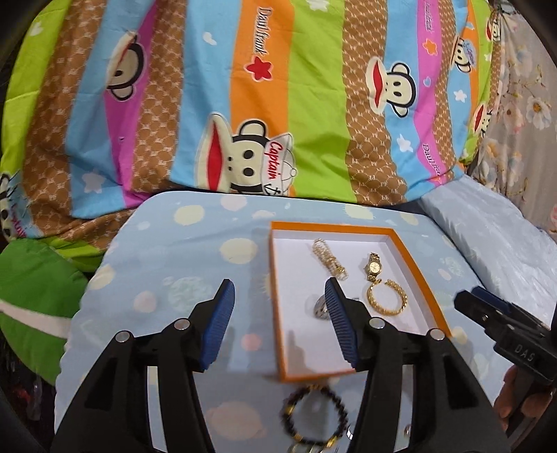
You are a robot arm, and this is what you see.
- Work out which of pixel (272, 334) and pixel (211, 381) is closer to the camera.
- pixel (211, 381)
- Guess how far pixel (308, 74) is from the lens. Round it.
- about 42 centimetres
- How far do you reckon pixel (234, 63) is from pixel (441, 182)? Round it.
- about 67 centimetres
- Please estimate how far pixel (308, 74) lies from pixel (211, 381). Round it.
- about 58 centimetres
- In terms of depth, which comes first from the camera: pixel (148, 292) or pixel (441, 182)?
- pixel (148, 292)
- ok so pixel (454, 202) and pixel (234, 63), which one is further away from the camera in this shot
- pixel (454, 202)
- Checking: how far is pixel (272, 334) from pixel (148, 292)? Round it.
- about 15 centimetres
